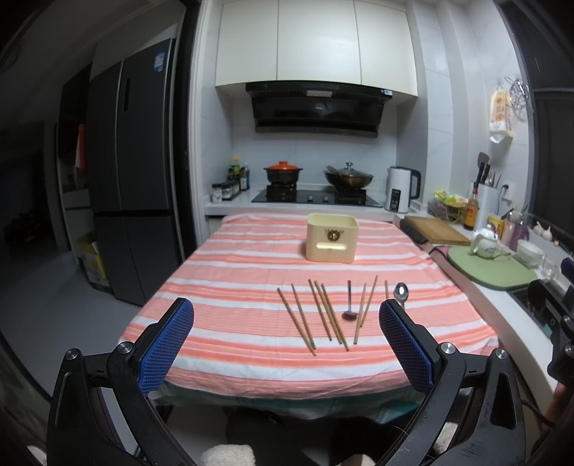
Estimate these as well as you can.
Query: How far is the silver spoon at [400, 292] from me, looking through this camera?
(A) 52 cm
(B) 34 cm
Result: (A)
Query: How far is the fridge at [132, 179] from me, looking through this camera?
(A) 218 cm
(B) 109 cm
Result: (B)
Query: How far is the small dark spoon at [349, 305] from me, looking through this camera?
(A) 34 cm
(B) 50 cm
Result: (B)
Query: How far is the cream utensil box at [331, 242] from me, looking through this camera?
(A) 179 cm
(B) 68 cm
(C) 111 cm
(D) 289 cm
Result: (B)
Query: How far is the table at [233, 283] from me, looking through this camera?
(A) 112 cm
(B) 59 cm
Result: (B)
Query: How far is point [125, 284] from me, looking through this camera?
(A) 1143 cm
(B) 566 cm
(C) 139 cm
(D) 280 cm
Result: (C)
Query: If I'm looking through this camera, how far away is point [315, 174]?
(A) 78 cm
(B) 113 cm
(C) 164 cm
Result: (C)
